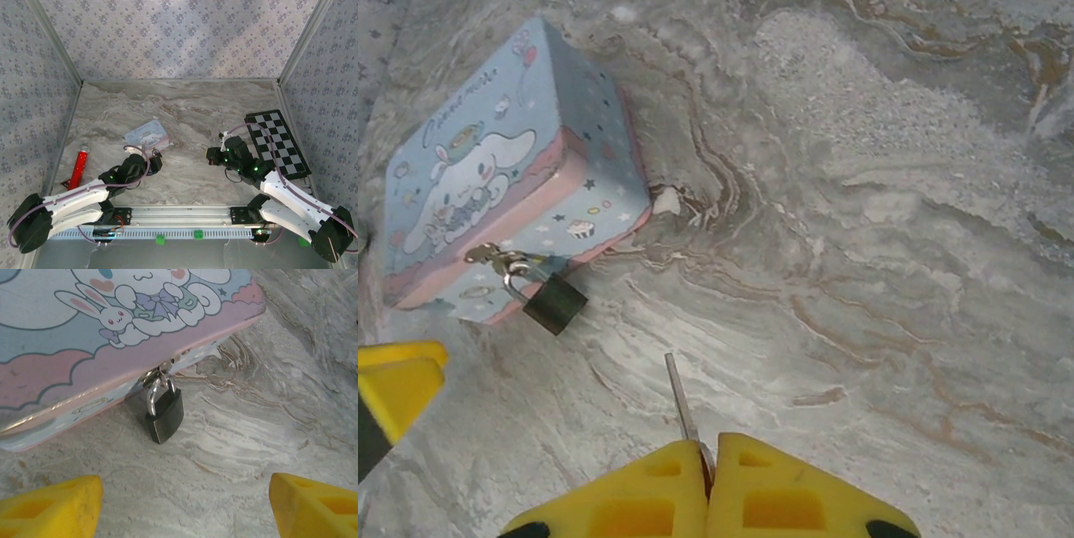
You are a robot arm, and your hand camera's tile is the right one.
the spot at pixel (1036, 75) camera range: 21.7cm
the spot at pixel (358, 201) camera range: 57.5cm
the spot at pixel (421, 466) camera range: 37.3cm
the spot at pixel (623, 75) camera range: 36.9cm
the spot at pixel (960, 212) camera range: 21.8cm
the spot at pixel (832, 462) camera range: 21.8cm
